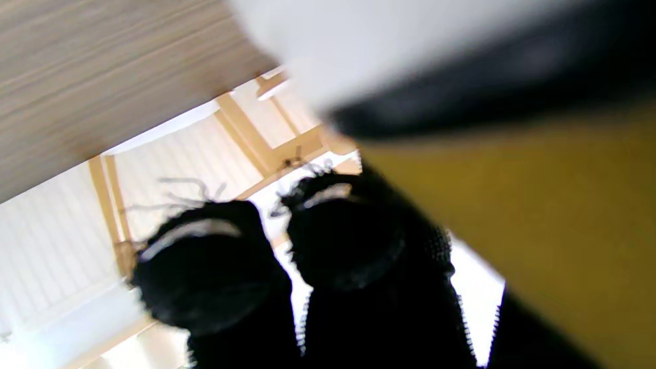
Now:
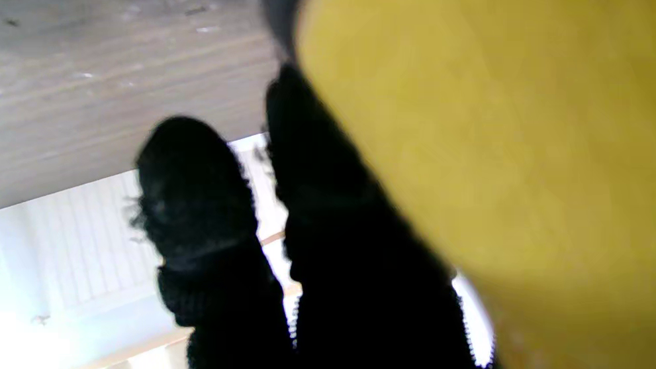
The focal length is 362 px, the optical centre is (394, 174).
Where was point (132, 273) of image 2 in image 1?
[86, 271]
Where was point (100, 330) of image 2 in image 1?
[66, 334]
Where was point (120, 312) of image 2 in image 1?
[82, 312]
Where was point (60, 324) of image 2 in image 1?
[23, 337]
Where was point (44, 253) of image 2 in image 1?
out of view
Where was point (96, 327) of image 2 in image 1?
[61, 332]
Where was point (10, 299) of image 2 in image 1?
out of view
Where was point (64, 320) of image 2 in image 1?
[27, 333]
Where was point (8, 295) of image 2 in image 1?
out of view
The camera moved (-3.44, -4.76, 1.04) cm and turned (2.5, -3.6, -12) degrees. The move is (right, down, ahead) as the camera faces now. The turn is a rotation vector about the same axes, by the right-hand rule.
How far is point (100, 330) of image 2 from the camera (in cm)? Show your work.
In image 1: (66, 334)
Lens distortion: small
Without the rotation = (66, 334) rotated by (-2.5, 3.6, 12) degrees = (75, 276)
Parallax in y = 276 − 330 = -54 px
Pixels from centre = 276 − 174 = 102 px
Depth = (focal length × move down − pixels from centre × move ahead) ÷ parallax = (362 × (-4.76) − 102 × 1.04) ÷ (-54) = (-1723.12 − 106.08) ÷ (-54) = -1829.2 ÷ (-54) = 33.9 cm
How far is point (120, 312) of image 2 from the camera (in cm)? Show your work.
In image 1: (82, 312)
Lens distortion: small
Without the rotation = (82, 312) rotated by (-2.5, 3.6, 12) degrees = (94, 259)
Parallax in y = 259 − 312 = -53 px
Pixels from centre = 259 − 174 = 85 px
Depth = (focal length × move down − pixels from centre × move ahead) ÷ parallax = (362 × (-4.76) − 85 × 1.04) ÷ (-53) = (-1723.12 − 88.4) ÷ (-53) = -1811.52 ÷ (-53) = 34.2 cm
